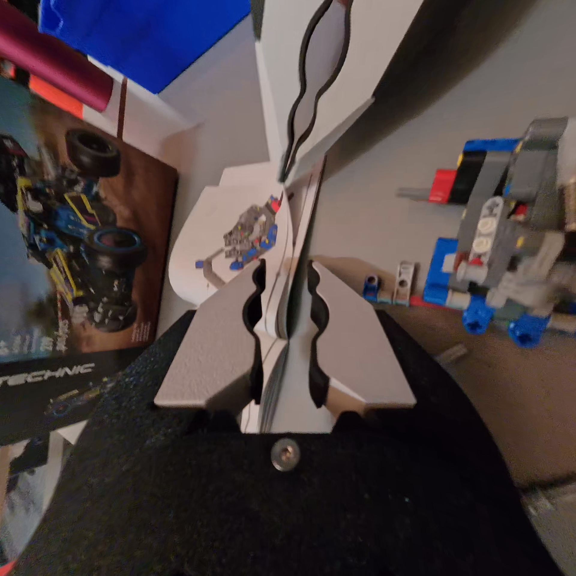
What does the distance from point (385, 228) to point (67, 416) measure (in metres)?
0.298

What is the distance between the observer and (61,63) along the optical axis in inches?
13.20

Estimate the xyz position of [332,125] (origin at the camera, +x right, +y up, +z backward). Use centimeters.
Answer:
(2.3, 8.3, -12.4)

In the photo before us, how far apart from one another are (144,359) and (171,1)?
304 millimetres

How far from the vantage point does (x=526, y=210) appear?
0.315 feet

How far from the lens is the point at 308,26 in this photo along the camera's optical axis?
0.100 m

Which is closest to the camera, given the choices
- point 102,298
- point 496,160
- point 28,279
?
point 496,160

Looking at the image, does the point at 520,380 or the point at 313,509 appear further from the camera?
the point at 520,380

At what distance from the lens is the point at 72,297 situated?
19.8cm

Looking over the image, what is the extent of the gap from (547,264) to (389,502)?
2.84 inches

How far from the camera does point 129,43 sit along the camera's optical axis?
23.9 centimetres

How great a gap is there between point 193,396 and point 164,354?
0.020m

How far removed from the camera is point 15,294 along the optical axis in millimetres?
172

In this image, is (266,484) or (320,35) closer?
(266,484)

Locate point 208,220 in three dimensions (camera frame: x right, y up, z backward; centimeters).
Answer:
(-6.9, 5.9, -21.0)

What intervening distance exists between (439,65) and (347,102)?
6.7 centimetres

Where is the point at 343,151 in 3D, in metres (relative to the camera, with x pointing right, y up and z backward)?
(0.037, 0.091, -0.162)

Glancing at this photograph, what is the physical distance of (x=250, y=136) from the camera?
0.688 feet

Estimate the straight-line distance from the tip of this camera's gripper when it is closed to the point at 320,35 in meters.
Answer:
0.176

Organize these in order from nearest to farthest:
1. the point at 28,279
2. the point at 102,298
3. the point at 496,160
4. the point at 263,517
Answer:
1. the point at 263,517
2. the point at 496,160
3. the point at 28,279
4. the point at 102,298

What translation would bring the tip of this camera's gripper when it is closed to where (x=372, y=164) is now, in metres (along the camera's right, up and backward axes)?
(0.052, 0.062, 0.003)

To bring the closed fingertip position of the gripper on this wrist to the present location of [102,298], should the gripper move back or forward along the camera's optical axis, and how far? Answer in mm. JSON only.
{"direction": "forward", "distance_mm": 63}

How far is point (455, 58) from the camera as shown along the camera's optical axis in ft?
0.427

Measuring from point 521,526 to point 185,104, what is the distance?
36.8cm

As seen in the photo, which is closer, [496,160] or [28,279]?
[496,160]

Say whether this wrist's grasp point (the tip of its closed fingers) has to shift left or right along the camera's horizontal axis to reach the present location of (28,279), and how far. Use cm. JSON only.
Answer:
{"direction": "left", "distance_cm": 18.9}

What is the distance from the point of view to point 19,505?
2.591 m
